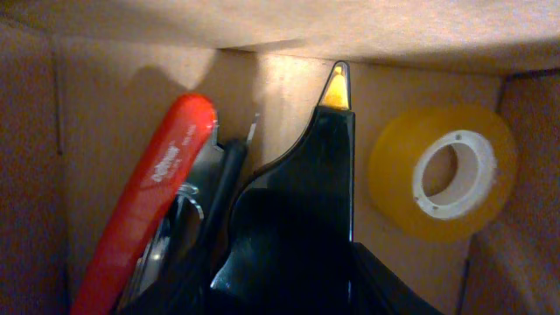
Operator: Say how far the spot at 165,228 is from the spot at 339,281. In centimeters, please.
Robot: 6.1 centimeters.
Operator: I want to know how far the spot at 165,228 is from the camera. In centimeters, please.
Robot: 9.9 centimeters.
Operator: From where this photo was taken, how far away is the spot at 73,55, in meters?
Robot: 0.105 meters.
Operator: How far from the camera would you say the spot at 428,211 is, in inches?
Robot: 4.5 inches.
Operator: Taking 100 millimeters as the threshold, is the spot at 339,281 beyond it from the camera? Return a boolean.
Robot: False
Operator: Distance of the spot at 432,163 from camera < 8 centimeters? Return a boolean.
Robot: False
